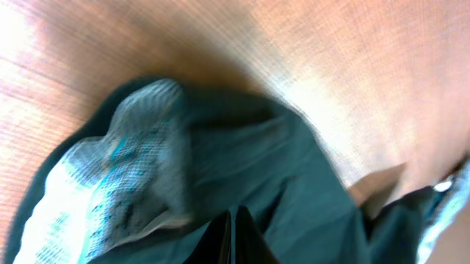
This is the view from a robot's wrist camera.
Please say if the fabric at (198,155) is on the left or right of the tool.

Left, judging by the image.

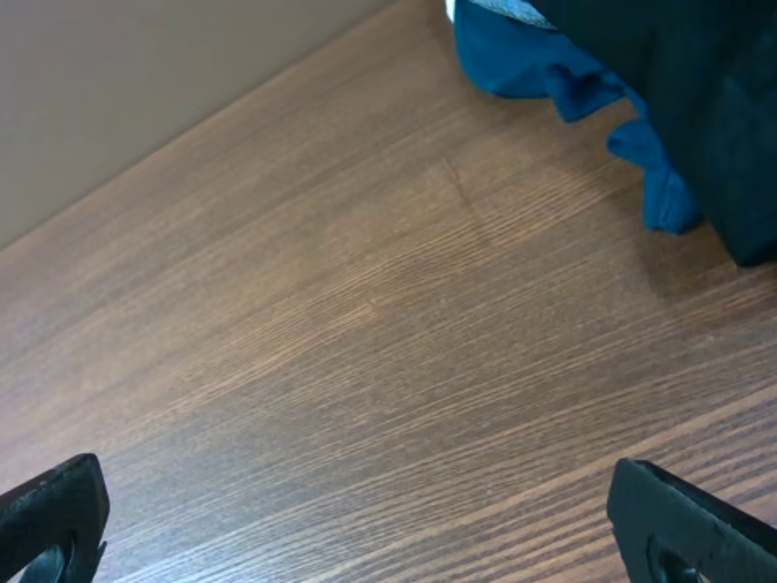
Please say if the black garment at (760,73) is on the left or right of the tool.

Right, judging by the image.

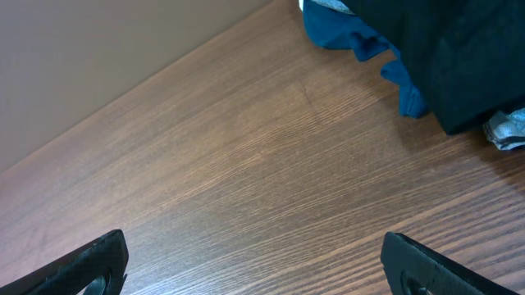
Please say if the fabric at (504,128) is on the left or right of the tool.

Right, judging by the image.

